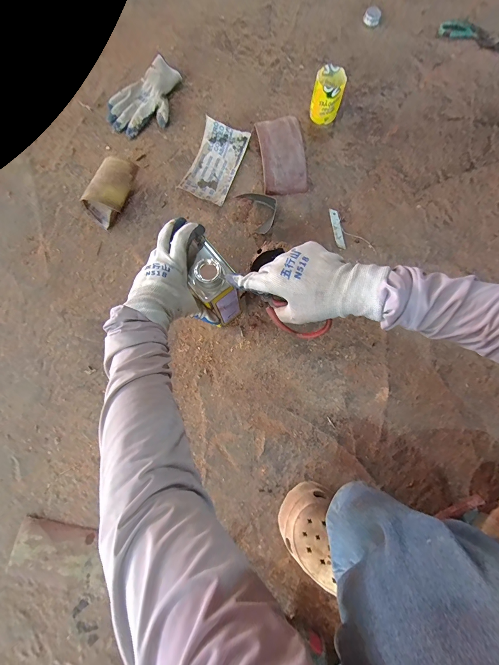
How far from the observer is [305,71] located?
2.276ft

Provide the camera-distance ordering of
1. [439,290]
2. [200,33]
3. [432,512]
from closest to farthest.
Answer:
[439,290], [432,512], [200,33]

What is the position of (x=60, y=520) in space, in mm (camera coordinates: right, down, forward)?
(-328, 326, 494)

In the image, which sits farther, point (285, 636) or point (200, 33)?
point (200, 33)

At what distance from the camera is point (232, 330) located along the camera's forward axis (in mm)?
562

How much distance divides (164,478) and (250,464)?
327 mm

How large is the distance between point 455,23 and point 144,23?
771 millimetres

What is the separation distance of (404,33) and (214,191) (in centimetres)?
66.3

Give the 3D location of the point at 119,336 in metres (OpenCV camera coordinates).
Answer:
(-0.139, 0.004, 0.305)

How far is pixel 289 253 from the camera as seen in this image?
32.2 cm

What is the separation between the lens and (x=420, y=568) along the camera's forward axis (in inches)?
6.65

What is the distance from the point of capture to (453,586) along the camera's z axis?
0.503 ft

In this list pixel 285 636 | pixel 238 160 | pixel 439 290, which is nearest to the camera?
pixel 285 636

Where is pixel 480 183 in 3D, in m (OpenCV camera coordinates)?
(0.508, -0.326, 0.624)

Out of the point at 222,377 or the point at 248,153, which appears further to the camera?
the point at 248,153

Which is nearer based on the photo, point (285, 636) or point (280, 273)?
point (285, 636)

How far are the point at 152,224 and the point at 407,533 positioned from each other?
0.64 m

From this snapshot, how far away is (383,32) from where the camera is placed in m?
0.72

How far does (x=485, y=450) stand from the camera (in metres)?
0.52

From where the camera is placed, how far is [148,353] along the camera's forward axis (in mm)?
299

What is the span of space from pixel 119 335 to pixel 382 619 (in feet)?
1.00

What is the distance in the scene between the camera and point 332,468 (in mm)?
519

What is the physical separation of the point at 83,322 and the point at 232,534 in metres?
0.49
